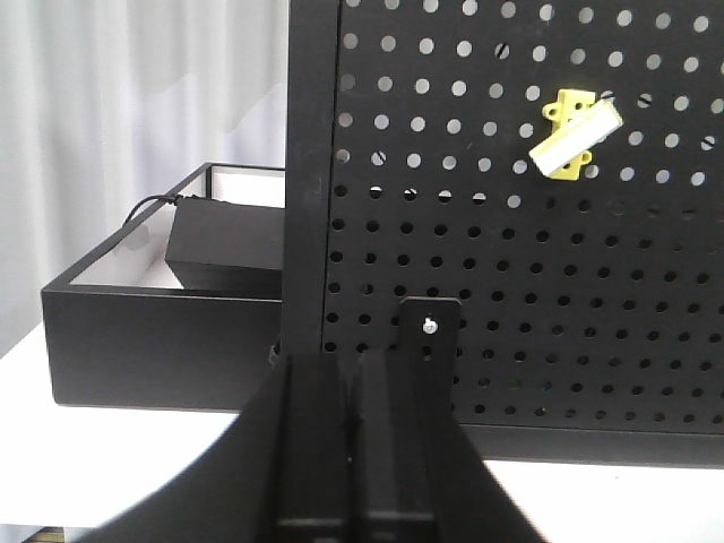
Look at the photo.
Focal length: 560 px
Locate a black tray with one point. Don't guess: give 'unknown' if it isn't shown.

[137, 328]

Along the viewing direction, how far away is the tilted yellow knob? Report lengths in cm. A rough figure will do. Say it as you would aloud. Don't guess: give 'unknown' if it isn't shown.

twenty-three centimetres

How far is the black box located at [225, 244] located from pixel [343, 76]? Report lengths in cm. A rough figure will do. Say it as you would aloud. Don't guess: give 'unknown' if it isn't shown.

twelve centimetres

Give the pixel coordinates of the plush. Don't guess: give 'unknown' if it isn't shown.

unknown

